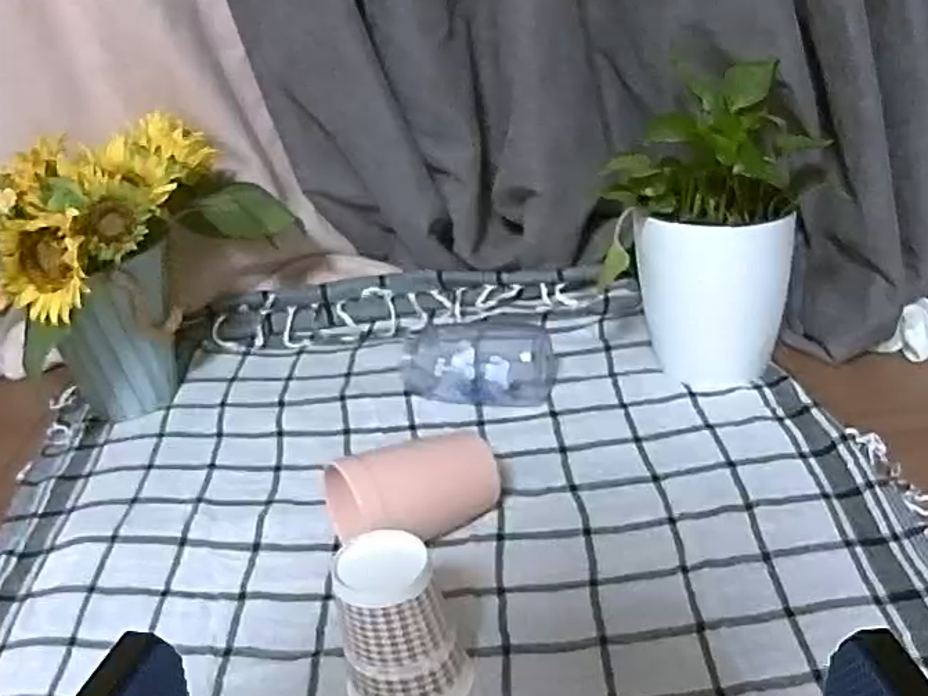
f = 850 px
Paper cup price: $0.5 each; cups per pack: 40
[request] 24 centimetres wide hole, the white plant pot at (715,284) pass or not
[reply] Yes
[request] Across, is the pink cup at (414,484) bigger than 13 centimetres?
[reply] No
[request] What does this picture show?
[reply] Three cups, two of them lying on their sides, rest on a checked cloth between a vase of sunflowers and a potted green plant, with curtains behind.
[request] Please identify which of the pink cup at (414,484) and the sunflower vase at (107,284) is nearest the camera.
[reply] The pink cup
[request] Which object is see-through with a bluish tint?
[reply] It is a clear plastic cup or container lying on its side.
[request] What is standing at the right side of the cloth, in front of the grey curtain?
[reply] A leafy potted plant
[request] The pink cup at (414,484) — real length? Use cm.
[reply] About 12.3 centimetres
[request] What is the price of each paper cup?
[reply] Each paper cup costs $0.5.
